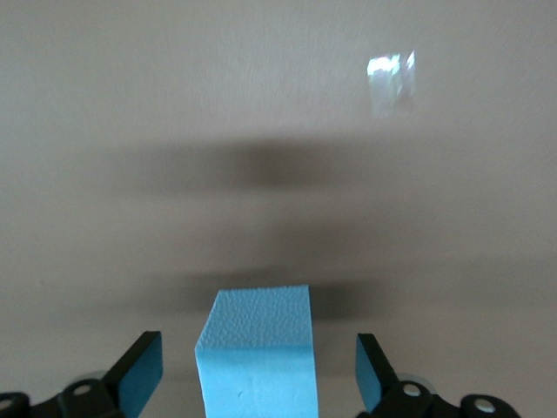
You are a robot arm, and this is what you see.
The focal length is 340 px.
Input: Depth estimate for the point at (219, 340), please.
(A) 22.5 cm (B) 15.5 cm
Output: (B)
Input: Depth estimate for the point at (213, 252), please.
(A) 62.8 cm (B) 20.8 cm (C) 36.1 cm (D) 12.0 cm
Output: (B)
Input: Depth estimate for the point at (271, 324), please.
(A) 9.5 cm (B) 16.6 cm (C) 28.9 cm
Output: (B)
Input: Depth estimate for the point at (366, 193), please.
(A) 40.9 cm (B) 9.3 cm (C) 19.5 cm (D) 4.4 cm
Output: (C)
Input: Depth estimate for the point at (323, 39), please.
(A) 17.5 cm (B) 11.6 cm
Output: (A)
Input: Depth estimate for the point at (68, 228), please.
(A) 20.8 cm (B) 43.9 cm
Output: (A)
